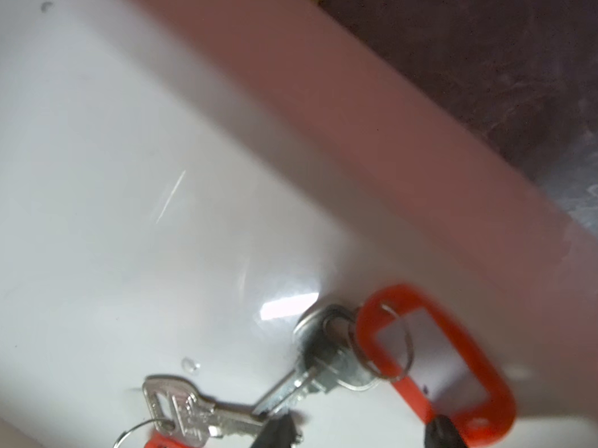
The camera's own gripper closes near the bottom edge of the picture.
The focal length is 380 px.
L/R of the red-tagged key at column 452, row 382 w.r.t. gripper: right
